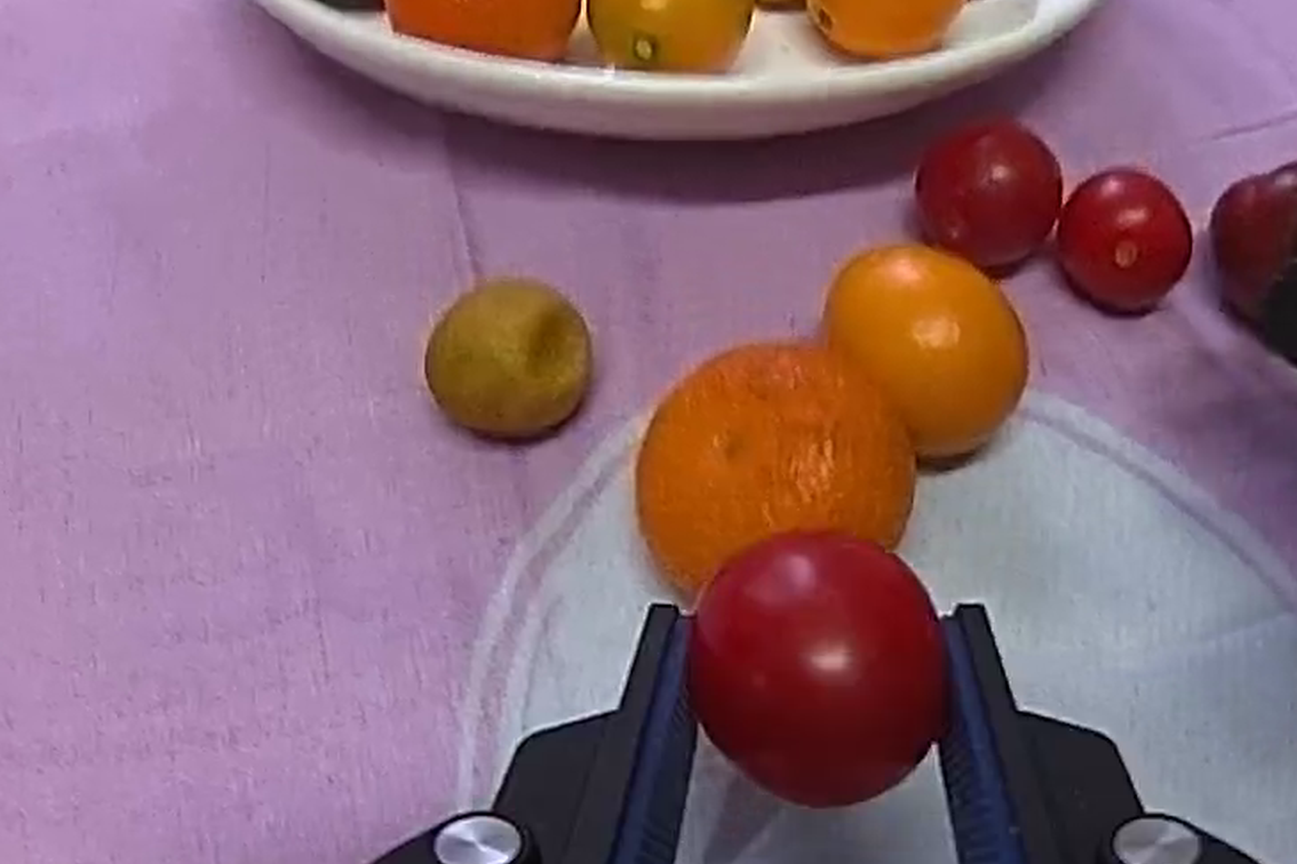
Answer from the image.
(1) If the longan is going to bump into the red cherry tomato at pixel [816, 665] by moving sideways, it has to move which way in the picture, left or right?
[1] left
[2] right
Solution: 2
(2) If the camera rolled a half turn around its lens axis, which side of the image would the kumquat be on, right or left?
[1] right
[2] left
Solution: 2
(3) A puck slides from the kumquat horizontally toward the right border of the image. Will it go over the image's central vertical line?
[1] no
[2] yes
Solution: 1
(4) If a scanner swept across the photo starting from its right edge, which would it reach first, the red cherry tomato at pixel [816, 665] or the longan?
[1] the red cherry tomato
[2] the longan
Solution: 1
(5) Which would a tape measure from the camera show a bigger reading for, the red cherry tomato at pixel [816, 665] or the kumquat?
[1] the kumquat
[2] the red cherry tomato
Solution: 1
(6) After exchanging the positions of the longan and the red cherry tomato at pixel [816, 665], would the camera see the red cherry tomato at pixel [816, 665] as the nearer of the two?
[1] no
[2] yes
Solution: 1
